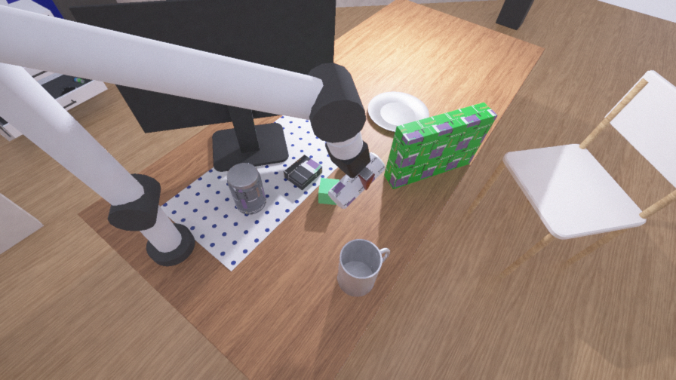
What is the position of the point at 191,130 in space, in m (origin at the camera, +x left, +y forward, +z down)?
(0.959, 2.066, -0.392)

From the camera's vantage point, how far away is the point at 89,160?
481 millimetres

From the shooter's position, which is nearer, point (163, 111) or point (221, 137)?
point (163, 111)

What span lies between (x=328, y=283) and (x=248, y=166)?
0.341m

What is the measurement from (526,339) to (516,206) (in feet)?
2.401

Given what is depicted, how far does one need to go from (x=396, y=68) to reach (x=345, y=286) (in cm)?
92.6

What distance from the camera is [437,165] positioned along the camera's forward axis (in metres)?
0.901

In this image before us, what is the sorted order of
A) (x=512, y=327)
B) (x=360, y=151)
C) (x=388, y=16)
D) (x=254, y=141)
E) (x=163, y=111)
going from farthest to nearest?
(x=388, y=16), (x=512, y=327), (x=254, y=141), (x=163, y=111), (x=360, y=151)

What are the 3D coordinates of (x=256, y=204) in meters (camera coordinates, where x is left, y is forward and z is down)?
(0.207, 0.806, 0.038)

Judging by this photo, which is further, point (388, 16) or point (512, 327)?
point (388, 16)

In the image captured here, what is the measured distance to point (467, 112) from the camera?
821 millimetres

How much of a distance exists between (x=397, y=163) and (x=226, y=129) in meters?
0.553

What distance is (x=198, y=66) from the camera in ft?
1.224

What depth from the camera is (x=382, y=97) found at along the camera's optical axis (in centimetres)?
113.1

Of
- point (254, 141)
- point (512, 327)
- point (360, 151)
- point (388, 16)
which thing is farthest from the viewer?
point (388, 16)

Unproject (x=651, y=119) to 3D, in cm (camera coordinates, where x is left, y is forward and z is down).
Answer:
(-117.3, 118.3, -26.4)

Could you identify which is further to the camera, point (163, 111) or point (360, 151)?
point (163, 111)

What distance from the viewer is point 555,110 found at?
2.359 metres

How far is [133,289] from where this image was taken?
1449mm

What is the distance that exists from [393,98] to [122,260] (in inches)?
57.58

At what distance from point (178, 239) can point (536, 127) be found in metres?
2.393

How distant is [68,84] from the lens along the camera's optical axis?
6.845ft

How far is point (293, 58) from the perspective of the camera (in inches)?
30.53
